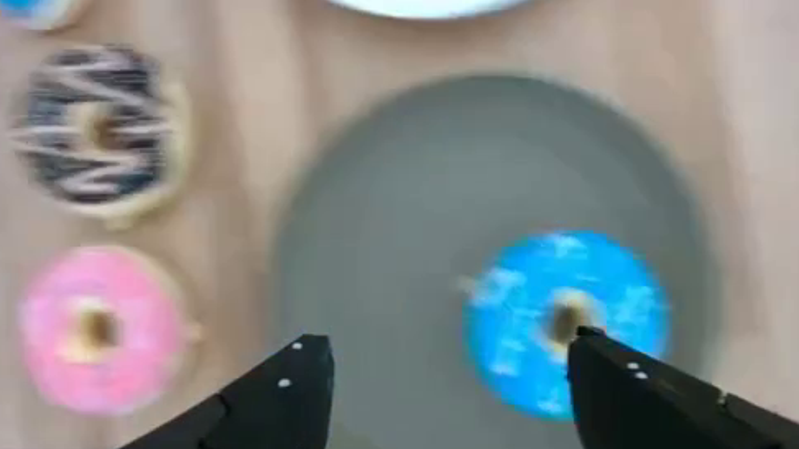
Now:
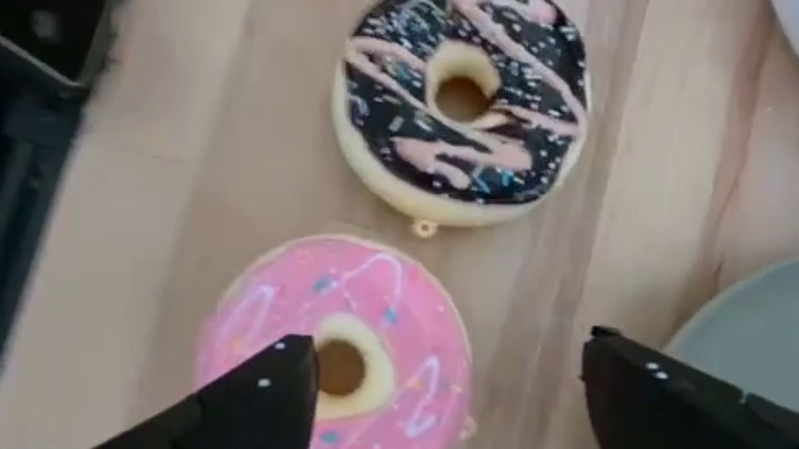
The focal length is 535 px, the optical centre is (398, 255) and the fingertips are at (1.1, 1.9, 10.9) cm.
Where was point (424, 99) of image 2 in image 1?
[72, 147]
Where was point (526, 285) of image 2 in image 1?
[215, 227]
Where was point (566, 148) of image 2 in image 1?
[164, 139]
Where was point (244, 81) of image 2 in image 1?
out of view
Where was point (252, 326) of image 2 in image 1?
[35, 326]
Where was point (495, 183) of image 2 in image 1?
[129, 180]
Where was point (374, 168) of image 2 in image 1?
[65, 204]
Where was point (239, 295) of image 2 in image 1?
[26, 311]
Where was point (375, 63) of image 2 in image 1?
[29, 142]
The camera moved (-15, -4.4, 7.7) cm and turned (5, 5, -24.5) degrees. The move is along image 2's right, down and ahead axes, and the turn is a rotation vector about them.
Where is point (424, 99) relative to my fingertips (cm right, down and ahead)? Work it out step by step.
Same point in image 1: (72, 147)
Lens distortion: small
Corrected for the turn = (72, 147) rotated by (-5, -5, 24.5) degrees = (83, 51)
Parallax in x = 83 - 424 = -341 px
Pixels from centre = 83 - 398 = -315 px
Depth = (focal length · move right - pixels from centre · move ahead) / parallax = (535 · (-15) - (-315) · 7.7) / (-341) = (-8025 - (-2425.5)) / (-341) = -5599.5 / (-341) = 16.4 cm
Right of the camera = (x - centre x) · depth / focal length = (424 - 398) · 16.4 / 535 = 0.8 cm
Down from the camera = (y - centre y) · depth / focal length = (99 - 255) · 16.4 / 535 = -4.8 cm
Offset = (right, down, depth) - fingertips = (0.8, -4.8, 16.4) - (1.1, 1.9, 10.9) = (-0.3, -6.7, 5.5) cm
Would closing now pinch that exact spot? no
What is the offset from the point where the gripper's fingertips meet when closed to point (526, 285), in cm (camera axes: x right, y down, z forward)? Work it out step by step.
Same point in image 1: (215, 227)
Lens distortion: small
Corrected for the turn = (215, 227) rotated by (-5, -5, 24.5) degrees = (183, 187)
Parallax in x = 183 - 526 = -343 px
Pixels from centre = 183 - 398 = -215 px
Depth = (focal length · move right - pixels from centre · move ahead) / parallax = (535 · (-15) - (-215) · 7.7) / (-343) = (-8025 - (-1655.5)) / (-343) = -6369.5 / (-343) = 18.6 cm
Right of the camera = (x - centre x) · depth / focal length = (526 - 398) · 18.6 / 535 = 4.5 cm
Down from the camera = (y - centre y) · depth / focal length = (285 - 255) · 18.6 / 535 = 1.0 cm
Offset = (right, down, depth) - fingertips = (4.5, 1.0, 18.6) - (1.1, 1.9, 10.9) = (3.4, -0.9, 7.7) cm
Would closing now pinch that exact spot? no
